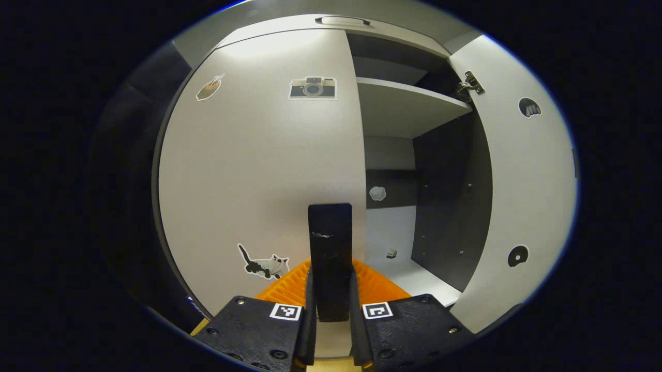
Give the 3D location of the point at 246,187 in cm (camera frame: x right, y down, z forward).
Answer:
(-7.6, -0.1, 13.8)

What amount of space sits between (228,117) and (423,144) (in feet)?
1.479

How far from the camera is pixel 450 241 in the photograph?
28.7 cm

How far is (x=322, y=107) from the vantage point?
143mm

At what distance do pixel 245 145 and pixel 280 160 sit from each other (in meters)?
0.040

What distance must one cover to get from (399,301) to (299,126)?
168mm

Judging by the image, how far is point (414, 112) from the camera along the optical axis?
26.4cm

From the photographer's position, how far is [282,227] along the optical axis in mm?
141

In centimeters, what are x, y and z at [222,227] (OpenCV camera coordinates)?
(-10.8, 4.5, 13.6)

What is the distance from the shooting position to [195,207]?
133mm

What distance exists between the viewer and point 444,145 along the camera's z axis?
0.304m

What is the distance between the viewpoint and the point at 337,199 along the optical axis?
5.71 inches

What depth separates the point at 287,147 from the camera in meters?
0.141

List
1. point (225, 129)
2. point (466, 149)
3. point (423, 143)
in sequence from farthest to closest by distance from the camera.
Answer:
point (423, 143), point (466, 149), point (225, 129)

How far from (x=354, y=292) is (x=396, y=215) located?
16.56 inches

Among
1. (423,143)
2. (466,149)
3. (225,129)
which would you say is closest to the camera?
(225,129)

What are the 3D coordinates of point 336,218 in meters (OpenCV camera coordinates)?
(0.004, 0.023, 0.109)

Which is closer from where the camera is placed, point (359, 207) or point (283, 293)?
point (283, 293)

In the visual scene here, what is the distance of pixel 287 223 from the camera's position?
14.2 cm

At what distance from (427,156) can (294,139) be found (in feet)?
1.257

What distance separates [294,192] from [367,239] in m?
0.393

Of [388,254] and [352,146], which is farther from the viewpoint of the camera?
[388,254]

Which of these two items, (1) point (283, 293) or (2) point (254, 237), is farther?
(2) point (254, 237)
